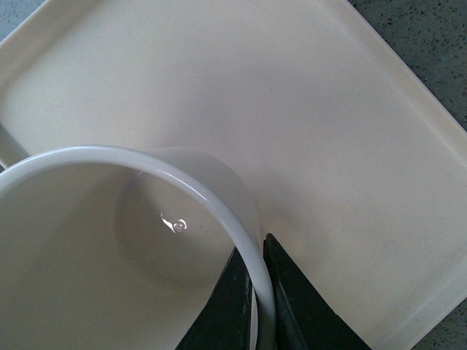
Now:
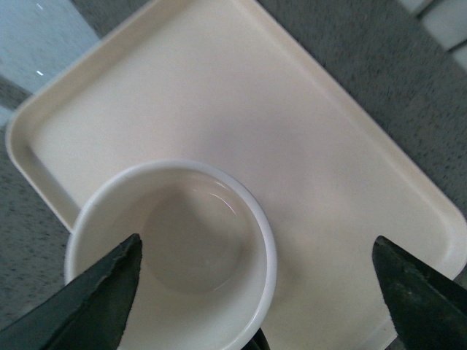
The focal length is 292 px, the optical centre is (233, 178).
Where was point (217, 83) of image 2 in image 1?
[221, 29]
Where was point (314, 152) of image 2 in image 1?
[340, 115]
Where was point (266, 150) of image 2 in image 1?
[283, 114]
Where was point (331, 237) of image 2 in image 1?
[359, 217]
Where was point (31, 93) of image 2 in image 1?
out of view
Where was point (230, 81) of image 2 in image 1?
[237, 26]
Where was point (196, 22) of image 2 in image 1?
out of view
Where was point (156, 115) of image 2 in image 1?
[146, 71]
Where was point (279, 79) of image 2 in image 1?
[298, 23]
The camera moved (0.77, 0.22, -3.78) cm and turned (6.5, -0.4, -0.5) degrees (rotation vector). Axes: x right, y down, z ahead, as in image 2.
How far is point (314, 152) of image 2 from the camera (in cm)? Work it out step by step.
In image 1: (340, 115)
Lens distortion: small
Corrected for the turn = (340, 115) rotated by (-6.5, 0.4, 0.5) degrees = (341, 150)
Disparity in x = 341 - 314 = 27 px
Pixels from centre = 341 - 233 = 108 px
Depth = (focal length · move right - pixels from centre · move ahead) / disparity = (292 · 0.77 - 108 · (-3.78)) / 27 = (224.84 - (-408.24)) / 27 = 633.08 / 27 = 23.4 cm
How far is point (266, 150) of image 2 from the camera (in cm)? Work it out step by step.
In image 1: (283, 114)
Lens distortion: small
Corrected for the turn = (283, 114) rotated by (-6.5, 0.4, 0.5) degrees = (285, 148)
Disparity in x = 285 - 266 = 19 px
Pixels from centre = 285 - 233 = 52 px
Depth = (focal length · move right - pixels from centre · move ahead) / disparity = (292 · 0.77 - 52 · (-3.78)) / 19 = (224.84 - (-196.56)) / 19 = 421.4 / 19 = 22.2 cm
